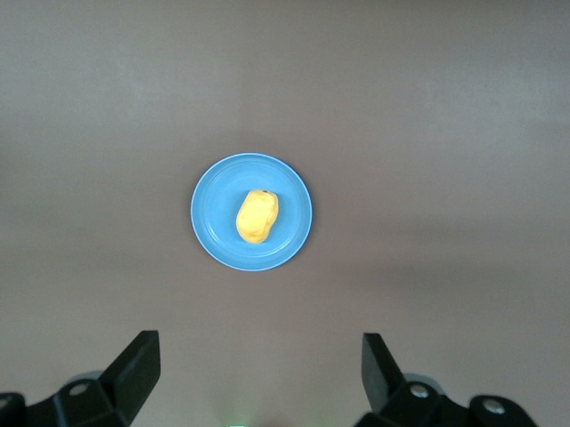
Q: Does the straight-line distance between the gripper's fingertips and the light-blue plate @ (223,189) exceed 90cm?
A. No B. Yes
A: A
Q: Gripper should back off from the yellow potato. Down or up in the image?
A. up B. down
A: B
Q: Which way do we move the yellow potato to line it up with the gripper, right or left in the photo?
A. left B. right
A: B
